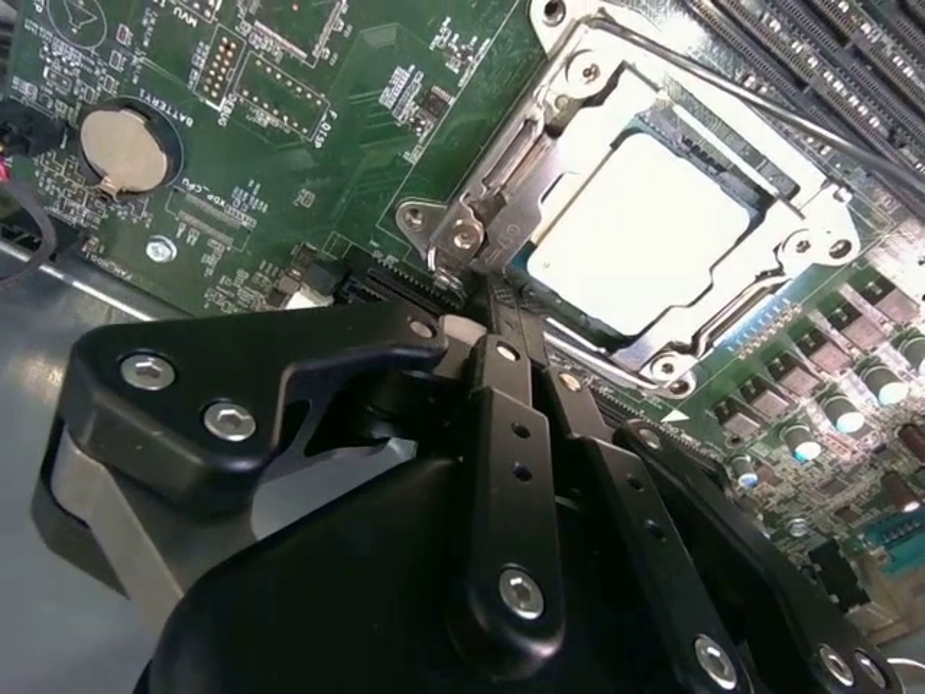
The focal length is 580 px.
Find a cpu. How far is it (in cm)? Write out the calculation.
Pixel: (639, 233)
Edges: (587, 314), (694, 167)
Size in the image = √((694 - 587)² + (314 - 167)²) = 182 px
Physical size ≈ 4.4 cm
Distance = focal length · physical size / size in the image = 580 · 4.4 / 182 = 14.0 cm
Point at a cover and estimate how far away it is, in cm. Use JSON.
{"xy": [578, 122], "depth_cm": 12.5}
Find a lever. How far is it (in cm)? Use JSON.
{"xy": [805, 126], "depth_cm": 12.8}
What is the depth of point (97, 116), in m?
0.130
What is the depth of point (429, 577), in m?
0.068
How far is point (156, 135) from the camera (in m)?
0.132
